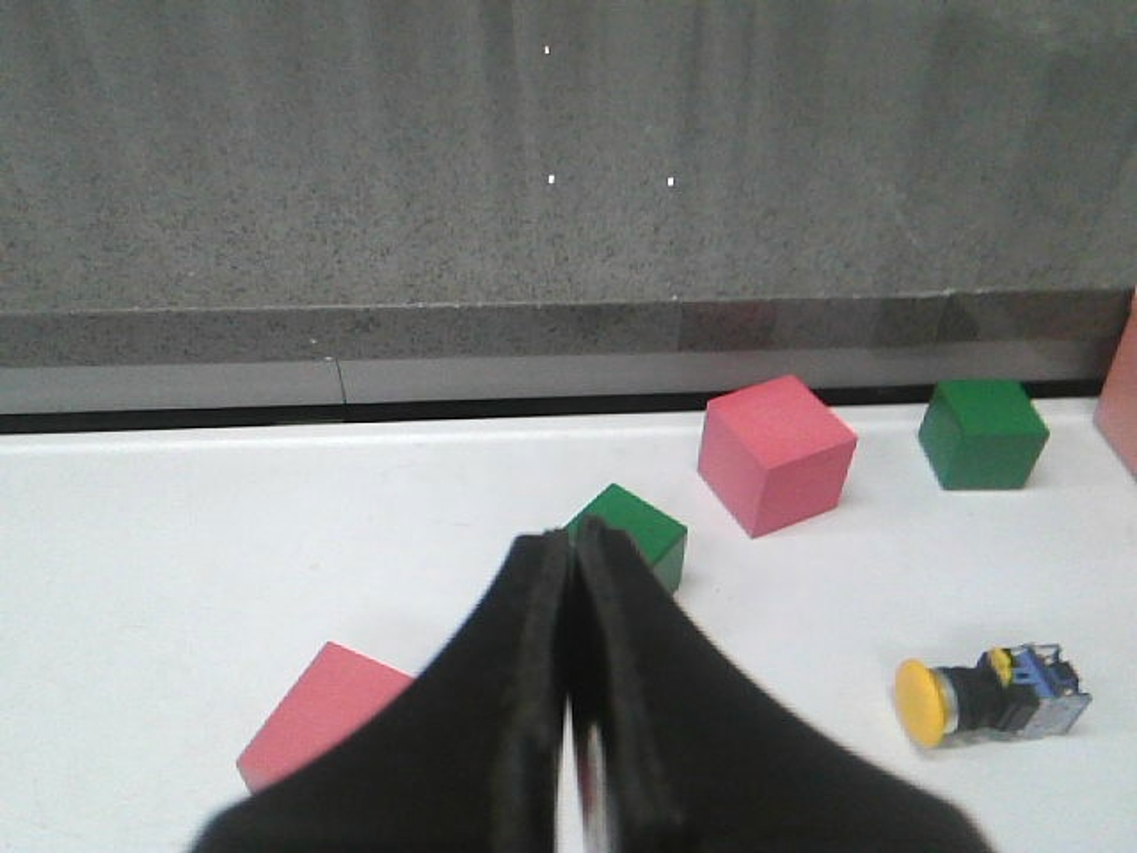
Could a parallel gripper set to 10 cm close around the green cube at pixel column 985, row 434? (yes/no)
yes
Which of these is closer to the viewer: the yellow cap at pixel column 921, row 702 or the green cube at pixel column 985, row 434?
the yellow cap
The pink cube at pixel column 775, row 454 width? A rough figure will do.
9 cm
